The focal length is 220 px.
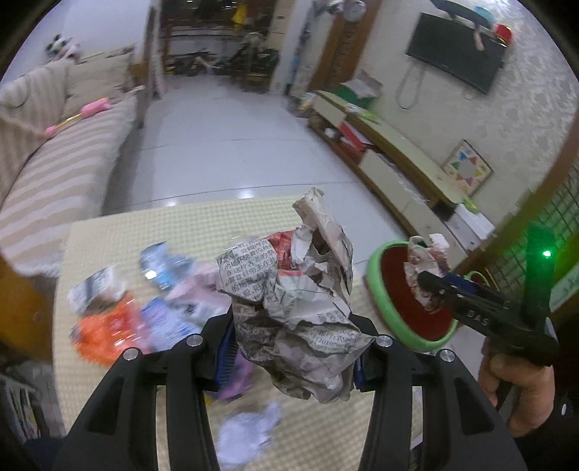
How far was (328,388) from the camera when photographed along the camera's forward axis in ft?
0.230

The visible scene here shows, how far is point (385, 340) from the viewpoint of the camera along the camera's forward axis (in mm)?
75

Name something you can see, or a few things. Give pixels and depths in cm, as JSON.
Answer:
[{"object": "crumpled black-and-white newspaper ball", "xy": [293, 301], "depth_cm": 7.2}]

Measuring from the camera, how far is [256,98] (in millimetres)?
2280

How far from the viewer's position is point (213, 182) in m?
1.118

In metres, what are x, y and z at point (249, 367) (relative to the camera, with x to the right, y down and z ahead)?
(-0.043, 0.130, 0.208)

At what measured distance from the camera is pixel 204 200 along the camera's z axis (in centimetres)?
101.9

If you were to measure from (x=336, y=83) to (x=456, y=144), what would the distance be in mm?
1374

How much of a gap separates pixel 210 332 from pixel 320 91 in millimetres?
2139

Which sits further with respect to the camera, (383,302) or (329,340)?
(383,302)

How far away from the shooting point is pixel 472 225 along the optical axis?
880 millimetres

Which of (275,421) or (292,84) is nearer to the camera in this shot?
(275,421)

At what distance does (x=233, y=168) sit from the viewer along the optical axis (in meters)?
1.235

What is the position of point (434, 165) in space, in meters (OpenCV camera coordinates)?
(0.970, -0.537, 1.197)

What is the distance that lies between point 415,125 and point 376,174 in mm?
575

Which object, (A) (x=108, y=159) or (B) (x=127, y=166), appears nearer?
(A) (x=108, y=159)

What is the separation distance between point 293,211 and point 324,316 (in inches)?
15.41

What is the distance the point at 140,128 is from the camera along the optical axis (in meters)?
1.336
